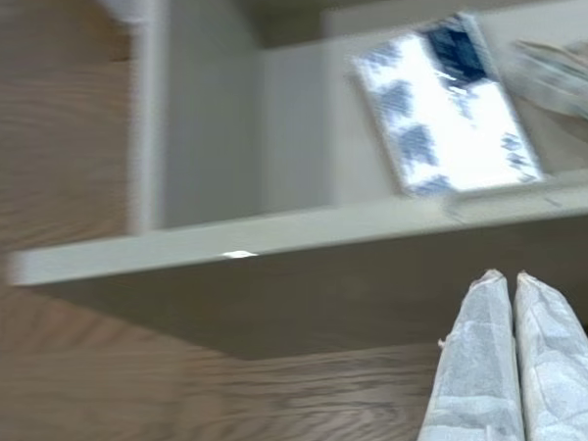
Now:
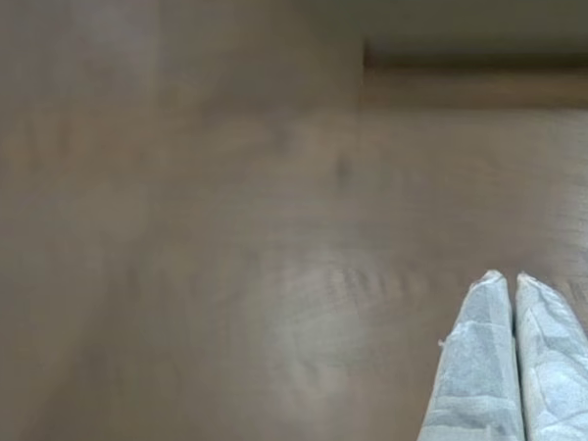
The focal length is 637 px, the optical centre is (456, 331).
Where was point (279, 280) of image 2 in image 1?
[308, 417]
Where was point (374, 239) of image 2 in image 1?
[398, 367]
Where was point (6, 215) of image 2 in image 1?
[46, 379]
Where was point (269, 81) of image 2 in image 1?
hidden
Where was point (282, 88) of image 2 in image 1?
hidden
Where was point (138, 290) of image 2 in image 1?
[171, 440]
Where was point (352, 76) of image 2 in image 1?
hidden
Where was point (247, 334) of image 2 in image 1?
out of view
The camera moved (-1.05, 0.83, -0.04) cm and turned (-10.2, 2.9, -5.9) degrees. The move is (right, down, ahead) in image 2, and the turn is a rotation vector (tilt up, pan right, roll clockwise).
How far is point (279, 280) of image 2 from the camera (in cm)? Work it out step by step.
Match in image 1: (308, 417)
Lens distortion: small
Corrected for the turn = (308, 417) rotated by (10.2, -2.9, 5.9) degrees = (272, 286)
Shift in x = 272 - 279 = -7 px, too small to triangulate
Estimated depth: about 90.5 cm
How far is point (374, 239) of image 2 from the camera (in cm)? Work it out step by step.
Match in image 1: (398, 367)
Lens distortion: small
Corrected for the turn = (398, 367) rotated by (10.2, -2.9, 5.9) degrees = (367, 245)
Shift in x = 367 - 374 = -7 px, too small to triangulate
Estimated depth: about 89.4 cm
